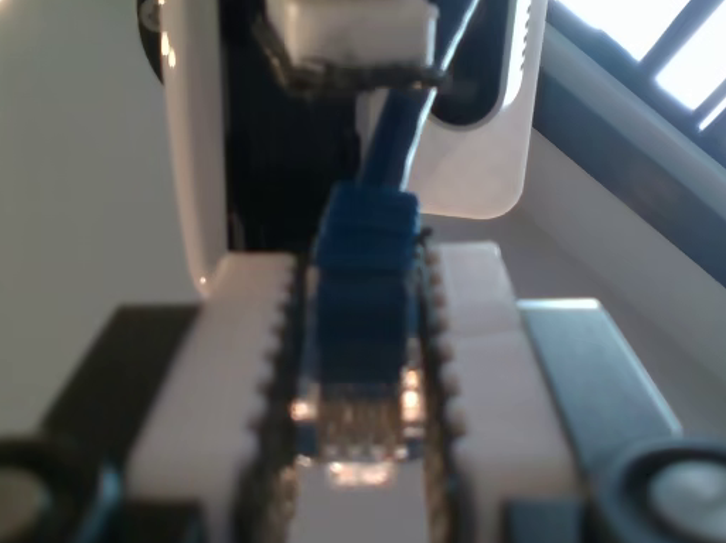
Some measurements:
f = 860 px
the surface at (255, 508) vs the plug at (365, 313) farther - the plug at (365, 313)
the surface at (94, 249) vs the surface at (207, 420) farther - the surface at (94, 249)
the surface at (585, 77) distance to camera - 8.1 feet
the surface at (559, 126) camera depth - 8.1 feet
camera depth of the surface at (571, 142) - 8.1 feet
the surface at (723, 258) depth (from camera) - 8.1 feet
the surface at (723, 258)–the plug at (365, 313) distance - 8.4 feet
